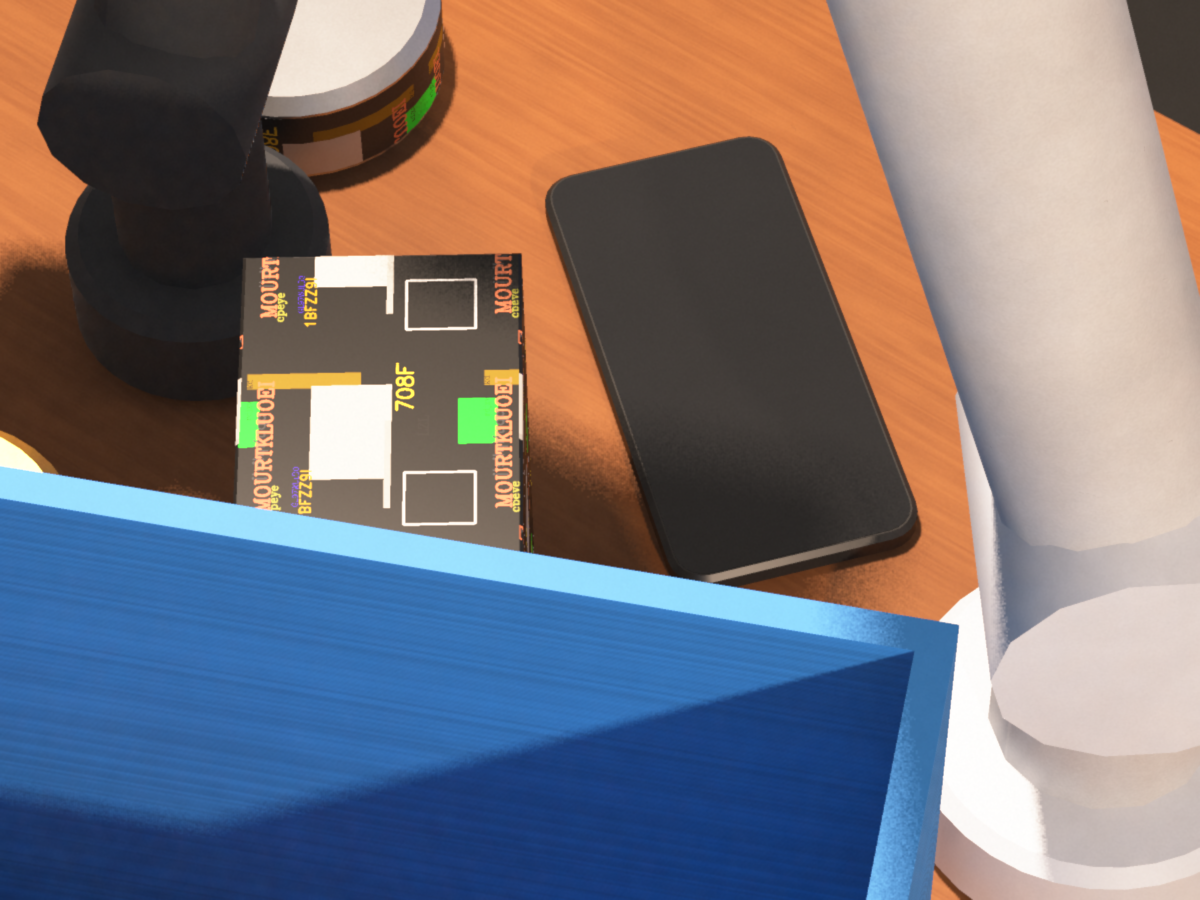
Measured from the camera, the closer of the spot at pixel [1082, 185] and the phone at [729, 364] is the spot at pixel [1082, 185].
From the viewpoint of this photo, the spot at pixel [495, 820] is ninety-eight centimetres away.
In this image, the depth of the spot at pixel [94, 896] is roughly one hundred five centimetres.
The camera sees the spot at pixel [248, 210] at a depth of one hundred sixteen centimetres.
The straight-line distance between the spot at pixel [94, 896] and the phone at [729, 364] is twenty-five centimetres.
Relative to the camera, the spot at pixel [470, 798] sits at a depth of ninety-eight centimetres.
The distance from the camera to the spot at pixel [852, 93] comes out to one hundred twenty-six centimetres.
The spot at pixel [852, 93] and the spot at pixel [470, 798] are thirty-five centimetres apart.
